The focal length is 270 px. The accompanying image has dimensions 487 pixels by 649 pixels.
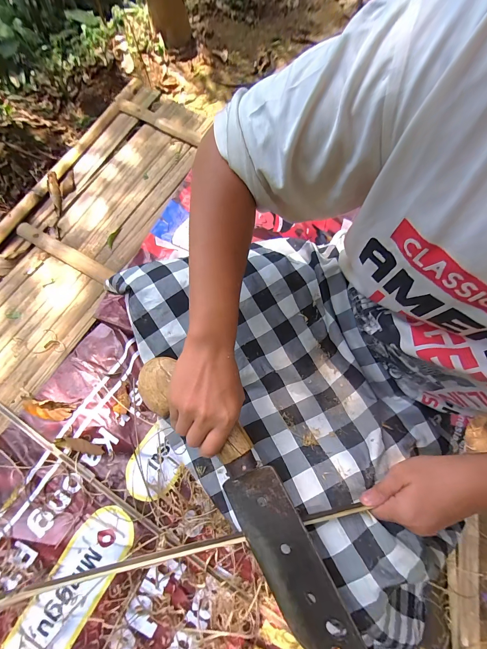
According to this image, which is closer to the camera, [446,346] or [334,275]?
[446,346]

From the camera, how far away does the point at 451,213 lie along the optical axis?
0.629ft

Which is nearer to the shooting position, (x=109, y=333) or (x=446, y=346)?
(x=446, y=346)

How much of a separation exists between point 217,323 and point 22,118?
1.850 meters

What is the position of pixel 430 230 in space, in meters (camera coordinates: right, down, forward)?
(0.137, -0.068, 0.207)

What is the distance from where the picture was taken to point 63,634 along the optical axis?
416 mm

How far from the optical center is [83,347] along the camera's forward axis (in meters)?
0.583

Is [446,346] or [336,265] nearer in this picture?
[446,346]

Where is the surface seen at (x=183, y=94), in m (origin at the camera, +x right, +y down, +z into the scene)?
(-0.323, -1.218, 1.516)

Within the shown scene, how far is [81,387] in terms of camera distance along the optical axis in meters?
0.553

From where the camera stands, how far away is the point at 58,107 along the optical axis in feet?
4.885

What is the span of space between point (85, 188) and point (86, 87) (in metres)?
1.251

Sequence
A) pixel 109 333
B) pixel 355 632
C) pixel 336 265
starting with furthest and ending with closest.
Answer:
pixel 109 333 → pixel 336 265 → pixel 355 632

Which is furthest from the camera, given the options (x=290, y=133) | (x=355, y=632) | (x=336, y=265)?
(x=336, y=265)

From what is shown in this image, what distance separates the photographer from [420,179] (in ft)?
0.638

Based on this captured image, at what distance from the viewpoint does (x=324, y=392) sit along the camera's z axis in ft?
1.298

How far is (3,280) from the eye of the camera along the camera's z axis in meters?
0.637

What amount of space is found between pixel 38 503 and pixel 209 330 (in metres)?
0.523

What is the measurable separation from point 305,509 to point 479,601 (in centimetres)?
103.9

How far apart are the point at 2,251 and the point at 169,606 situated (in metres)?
0.842

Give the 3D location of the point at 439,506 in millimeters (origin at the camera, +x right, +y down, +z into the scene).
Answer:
(202, 190, 273)

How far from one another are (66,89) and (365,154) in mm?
2018

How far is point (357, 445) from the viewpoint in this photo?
1.201 feet
